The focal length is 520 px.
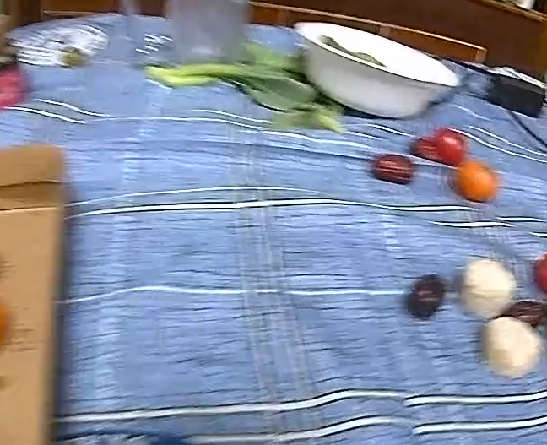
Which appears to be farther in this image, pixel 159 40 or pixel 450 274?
pixel 159 40

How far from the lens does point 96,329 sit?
0.741 feet

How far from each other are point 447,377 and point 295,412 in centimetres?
7.8

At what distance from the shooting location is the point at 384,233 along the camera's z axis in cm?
30.8

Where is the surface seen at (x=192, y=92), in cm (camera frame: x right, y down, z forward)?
(-7.3, -12.0, 46.0)

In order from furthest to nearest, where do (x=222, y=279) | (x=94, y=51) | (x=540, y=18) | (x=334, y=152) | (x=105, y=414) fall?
1. (x=540, y=18)
2. (x=94, y=51)
3. (x=334, y=152)
4. (x=222, y=279)
5. (x=105, y=414)

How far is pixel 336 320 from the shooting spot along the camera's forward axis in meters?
0.249

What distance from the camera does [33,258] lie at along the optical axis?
260 millimetres

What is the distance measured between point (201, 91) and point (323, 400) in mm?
333

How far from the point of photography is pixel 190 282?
25.8 centimetres

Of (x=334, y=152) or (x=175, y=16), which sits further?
(x=175, y=16)

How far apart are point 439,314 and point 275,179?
0.467 ft

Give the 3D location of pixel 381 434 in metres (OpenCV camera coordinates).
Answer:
(0.044, 0.085, 0.195)

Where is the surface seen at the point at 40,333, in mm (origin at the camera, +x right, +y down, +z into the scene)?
(-109, 46, 219)

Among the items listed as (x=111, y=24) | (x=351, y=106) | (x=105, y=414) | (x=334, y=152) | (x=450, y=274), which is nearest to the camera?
(x=105, y=414)

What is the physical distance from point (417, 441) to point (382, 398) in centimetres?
2.5

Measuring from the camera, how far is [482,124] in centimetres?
49.5

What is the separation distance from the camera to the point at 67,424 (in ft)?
0.604

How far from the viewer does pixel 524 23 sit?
0.911 m

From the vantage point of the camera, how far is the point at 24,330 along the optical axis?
219 millimetres

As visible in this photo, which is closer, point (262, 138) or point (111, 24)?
point (262, 138)

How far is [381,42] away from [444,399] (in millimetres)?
404

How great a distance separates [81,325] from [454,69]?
591mm
